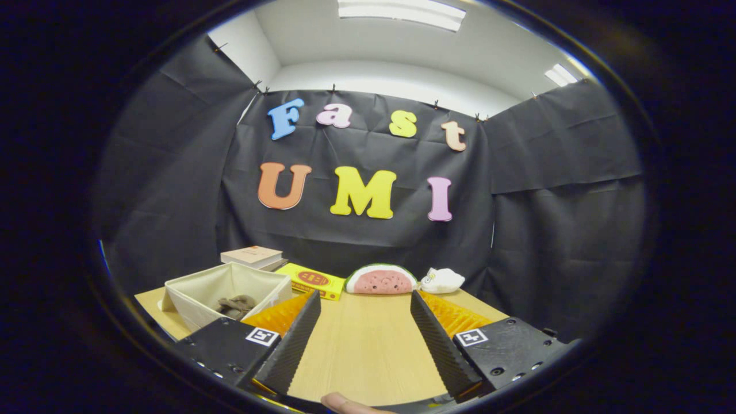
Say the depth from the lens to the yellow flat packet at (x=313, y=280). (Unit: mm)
640

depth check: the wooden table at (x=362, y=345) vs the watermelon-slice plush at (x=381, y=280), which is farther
watermelon-slice plush

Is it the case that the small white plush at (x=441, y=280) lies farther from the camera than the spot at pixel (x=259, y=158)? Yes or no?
no

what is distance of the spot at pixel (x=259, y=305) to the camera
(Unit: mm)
230

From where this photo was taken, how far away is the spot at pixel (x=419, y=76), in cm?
124.0

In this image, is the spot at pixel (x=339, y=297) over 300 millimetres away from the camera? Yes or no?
yes

